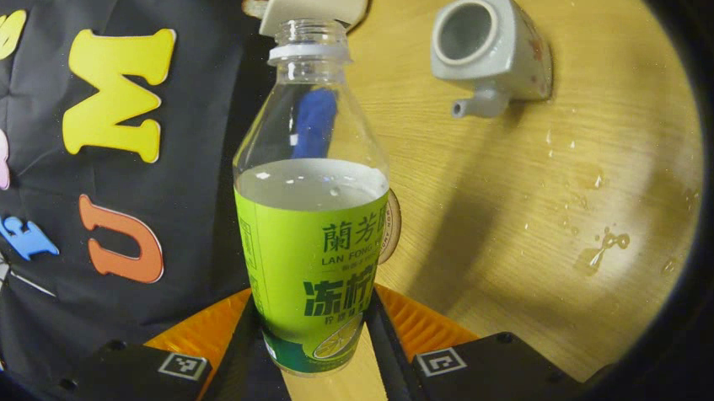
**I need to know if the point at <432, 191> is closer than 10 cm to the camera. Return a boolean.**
False

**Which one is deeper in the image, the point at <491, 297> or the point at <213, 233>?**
It would be the point at <213, 233>.

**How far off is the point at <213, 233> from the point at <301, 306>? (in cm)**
About 58 cm, straight-line.

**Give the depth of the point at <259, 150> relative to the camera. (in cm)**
The point at <259, 150> sits about 8 cm away.

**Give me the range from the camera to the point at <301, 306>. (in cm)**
10 cm from the camera.

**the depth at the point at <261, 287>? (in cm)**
Its depth is about 10 cm.

